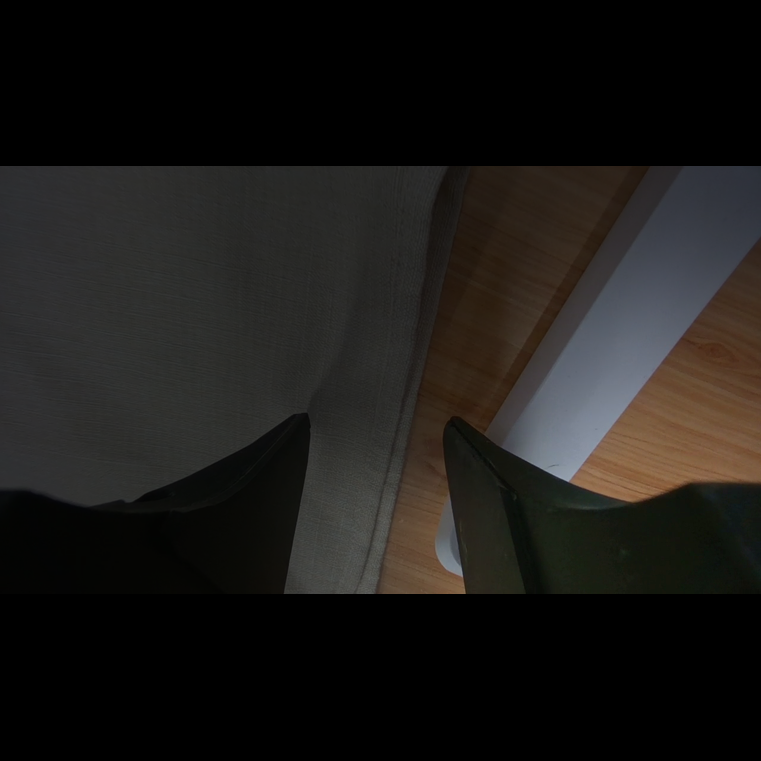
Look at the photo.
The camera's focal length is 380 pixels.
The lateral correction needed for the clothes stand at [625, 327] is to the right.
